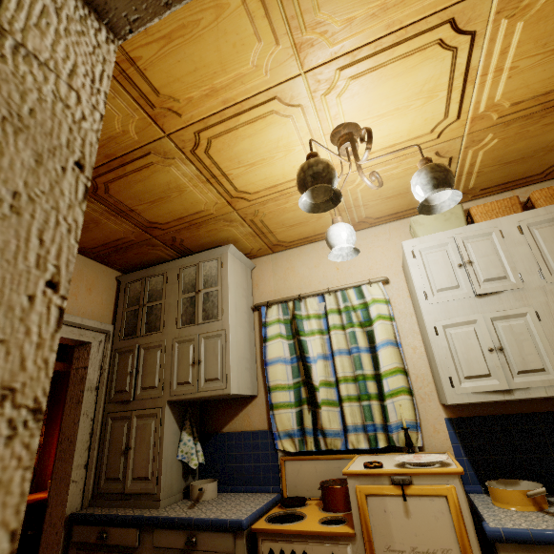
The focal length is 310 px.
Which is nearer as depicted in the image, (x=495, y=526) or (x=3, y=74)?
(x=3, y=74)

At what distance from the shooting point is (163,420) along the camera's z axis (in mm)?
2454

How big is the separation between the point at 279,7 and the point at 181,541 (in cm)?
294

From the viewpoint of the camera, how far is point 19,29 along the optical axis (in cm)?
42

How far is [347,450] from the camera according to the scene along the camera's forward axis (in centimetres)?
238

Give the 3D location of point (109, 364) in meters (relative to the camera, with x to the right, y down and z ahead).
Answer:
(-1.60, 0.84, 2.88)

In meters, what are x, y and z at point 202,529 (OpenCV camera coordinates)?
(-0.47, 1.60, 1.91)

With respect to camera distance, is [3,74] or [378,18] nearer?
[3,74]

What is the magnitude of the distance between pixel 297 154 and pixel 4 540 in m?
2.06

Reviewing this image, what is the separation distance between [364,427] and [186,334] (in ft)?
5.34

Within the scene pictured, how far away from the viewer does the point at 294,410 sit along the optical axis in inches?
101

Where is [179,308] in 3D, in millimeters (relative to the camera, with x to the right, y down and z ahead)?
(-897, 290, 2787)

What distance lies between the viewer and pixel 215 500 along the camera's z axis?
232 centimetres

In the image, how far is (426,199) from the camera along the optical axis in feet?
5.39

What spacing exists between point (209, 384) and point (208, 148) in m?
1.75

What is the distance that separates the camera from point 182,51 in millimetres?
1382

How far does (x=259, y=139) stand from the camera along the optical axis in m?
1.87

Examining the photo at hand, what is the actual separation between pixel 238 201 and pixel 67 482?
2.60m

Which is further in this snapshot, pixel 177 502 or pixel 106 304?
pixel 106 304

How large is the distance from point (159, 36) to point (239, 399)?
8.64ft

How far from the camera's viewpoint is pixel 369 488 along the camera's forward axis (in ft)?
5.50

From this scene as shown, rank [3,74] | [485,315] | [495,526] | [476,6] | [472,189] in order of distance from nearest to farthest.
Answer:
1. [3,74]
2. [476,6]
3. [495,526]
4. [485,315]
5. [472,189]

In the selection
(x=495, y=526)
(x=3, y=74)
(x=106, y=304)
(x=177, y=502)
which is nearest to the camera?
(x=3, y=74)
